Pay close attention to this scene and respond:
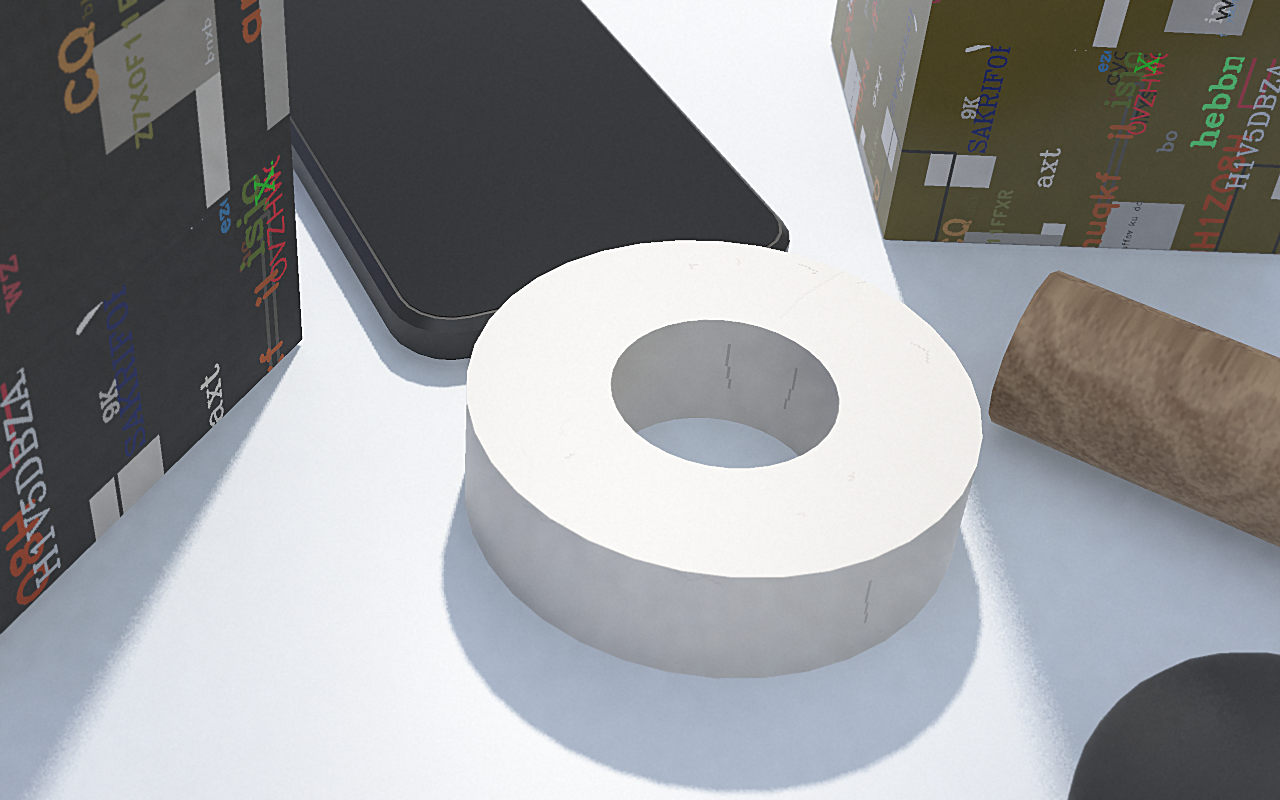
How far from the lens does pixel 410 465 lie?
0.842 feet

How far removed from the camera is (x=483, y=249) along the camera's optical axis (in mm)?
285

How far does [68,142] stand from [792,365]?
10.6 cm

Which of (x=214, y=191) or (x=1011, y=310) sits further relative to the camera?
(x=1011, y=310)

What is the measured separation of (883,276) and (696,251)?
0.046m

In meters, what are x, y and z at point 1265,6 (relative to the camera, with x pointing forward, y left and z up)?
(0.283, -0.100, 0.063)

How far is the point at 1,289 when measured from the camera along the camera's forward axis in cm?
20.3

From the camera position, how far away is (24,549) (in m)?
0.224

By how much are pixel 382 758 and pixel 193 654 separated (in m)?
0.030

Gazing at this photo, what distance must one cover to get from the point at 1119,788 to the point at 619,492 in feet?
0.243

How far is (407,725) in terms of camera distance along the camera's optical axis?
0.724ft

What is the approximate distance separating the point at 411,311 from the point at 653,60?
104 mm

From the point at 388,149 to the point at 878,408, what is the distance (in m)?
0.107

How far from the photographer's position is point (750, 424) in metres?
0.269

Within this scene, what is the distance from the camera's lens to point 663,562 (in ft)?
0.719

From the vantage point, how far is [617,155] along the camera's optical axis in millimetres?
309

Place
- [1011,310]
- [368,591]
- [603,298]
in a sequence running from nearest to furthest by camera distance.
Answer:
[368,591] → [603,298] → [1011,310]

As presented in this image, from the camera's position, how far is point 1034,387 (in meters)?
0.256

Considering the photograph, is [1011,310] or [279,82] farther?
[1011,310]

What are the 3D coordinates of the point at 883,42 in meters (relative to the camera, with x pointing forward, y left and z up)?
(0.313, -0.043, 0.063)

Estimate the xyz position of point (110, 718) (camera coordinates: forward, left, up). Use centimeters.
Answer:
(21.8, 6.5, -3.9)

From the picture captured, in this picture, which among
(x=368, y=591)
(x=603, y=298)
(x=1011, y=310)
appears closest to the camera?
(x=368, y=591)
